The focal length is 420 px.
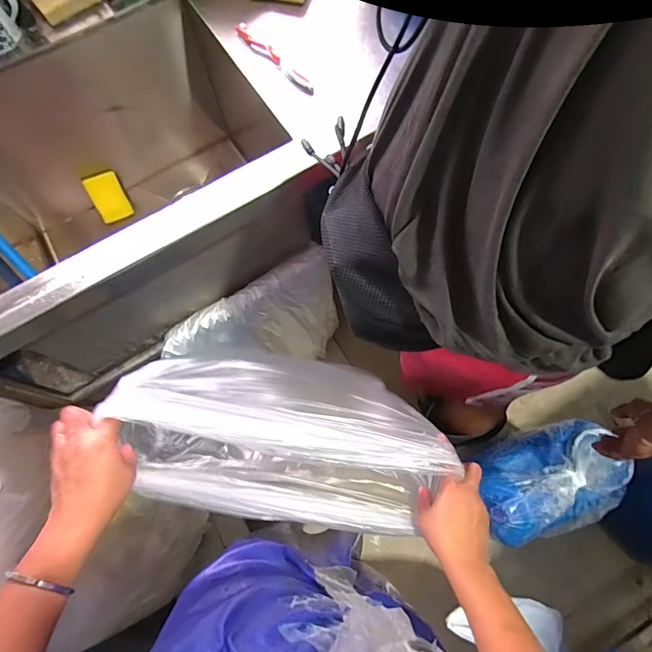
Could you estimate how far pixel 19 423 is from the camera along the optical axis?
0.66 metres

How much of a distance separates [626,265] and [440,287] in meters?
0.13

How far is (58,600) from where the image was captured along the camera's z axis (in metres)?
0.38

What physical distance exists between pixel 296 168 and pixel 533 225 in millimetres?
398

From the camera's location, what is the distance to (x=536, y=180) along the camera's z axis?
273mm

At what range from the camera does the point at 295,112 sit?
0.64 metres

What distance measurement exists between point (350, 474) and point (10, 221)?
3.067ft

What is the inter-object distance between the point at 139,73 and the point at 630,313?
3.668 feet

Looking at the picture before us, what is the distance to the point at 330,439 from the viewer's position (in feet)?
1.66

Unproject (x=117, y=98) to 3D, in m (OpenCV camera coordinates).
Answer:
(-0.492, -0.537, 0.993)

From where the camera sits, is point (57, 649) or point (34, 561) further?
point (57, 649)

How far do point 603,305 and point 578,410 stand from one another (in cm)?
110.9

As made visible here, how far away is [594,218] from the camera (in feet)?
0.84

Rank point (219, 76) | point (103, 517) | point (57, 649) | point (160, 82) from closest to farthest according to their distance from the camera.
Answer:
point (103, 517), point (57, 649), point (219, 76), point (160, 82)

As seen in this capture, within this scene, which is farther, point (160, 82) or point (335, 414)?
point (160, 82)

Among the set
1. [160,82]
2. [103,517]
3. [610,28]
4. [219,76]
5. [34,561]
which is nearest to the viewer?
[610,28]

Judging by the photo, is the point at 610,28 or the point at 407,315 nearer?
the point at 610,28

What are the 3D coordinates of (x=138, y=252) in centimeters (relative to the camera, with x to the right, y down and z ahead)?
(-25.3, -10.0, 56.8)

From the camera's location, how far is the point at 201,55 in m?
0.88

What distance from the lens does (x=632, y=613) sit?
110.4 cm

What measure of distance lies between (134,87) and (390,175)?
893 mm

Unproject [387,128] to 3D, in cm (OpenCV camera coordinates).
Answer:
(6.0, -19.1, 40.7)

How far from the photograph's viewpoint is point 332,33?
708 mm
